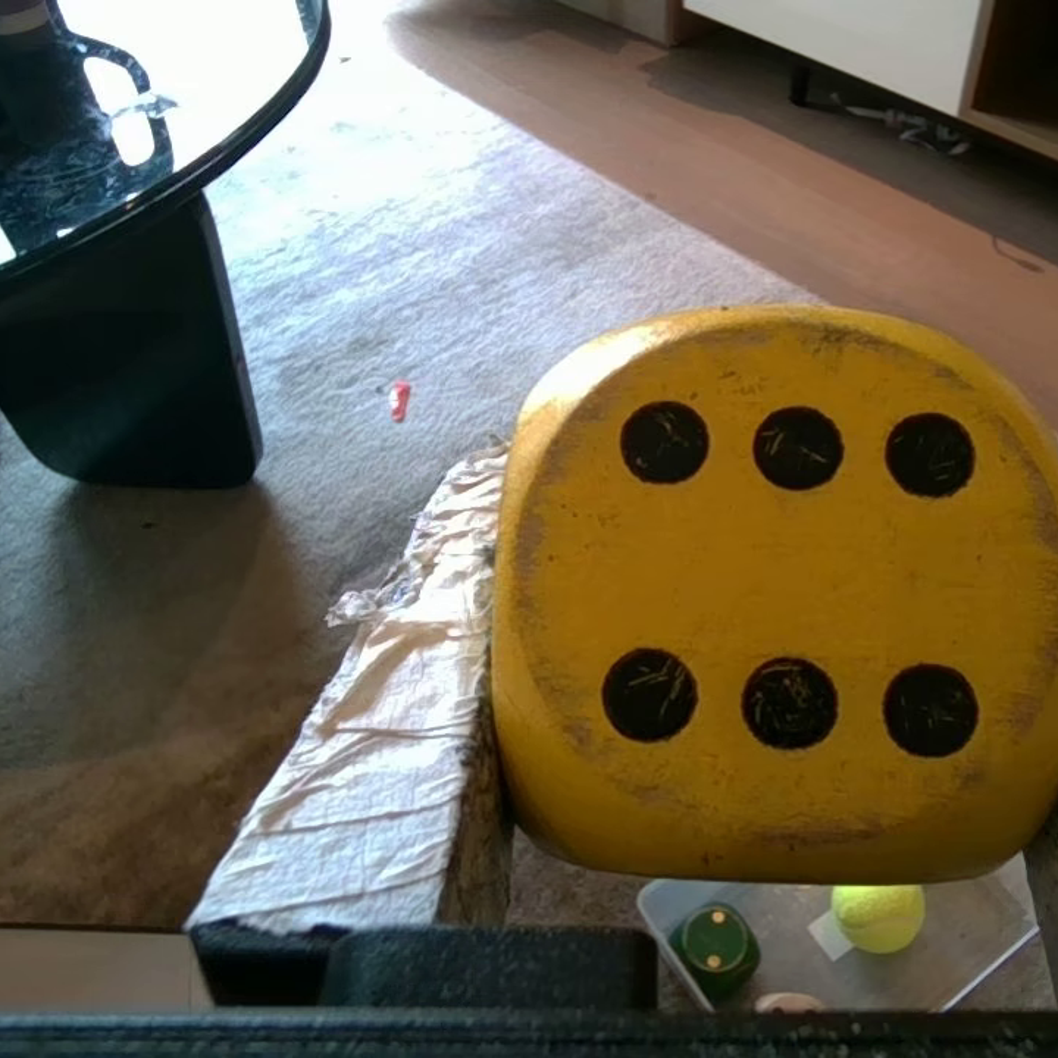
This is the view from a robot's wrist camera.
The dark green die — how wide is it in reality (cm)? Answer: Around 5.0 centimetres.
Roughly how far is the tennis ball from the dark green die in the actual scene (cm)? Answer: Around 12.0 centimetres.
